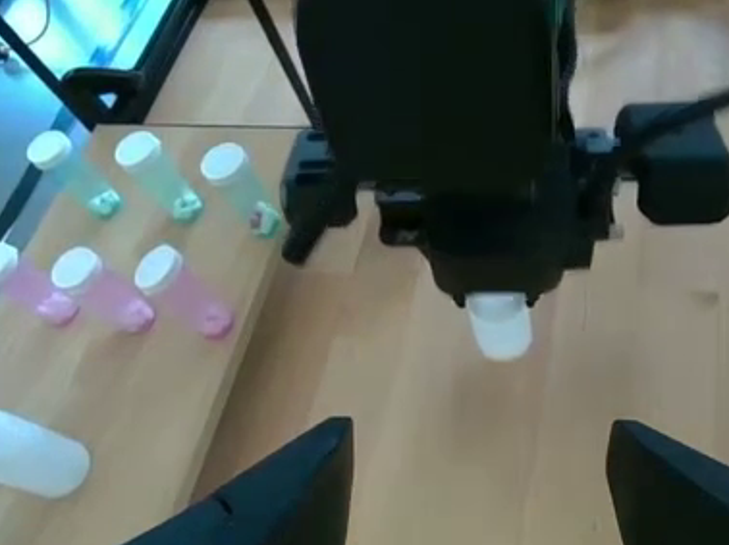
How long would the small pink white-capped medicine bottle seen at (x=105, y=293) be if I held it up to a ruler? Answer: 6.3 cm.
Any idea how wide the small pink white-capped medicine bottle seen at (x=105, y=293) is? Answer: 2.7 cm.
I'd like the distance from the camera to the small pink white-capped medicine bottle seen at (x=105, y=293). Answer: 35.5 cm.
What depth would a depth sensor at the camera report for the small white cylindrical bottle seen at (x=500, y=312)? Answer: 33.0 cm.
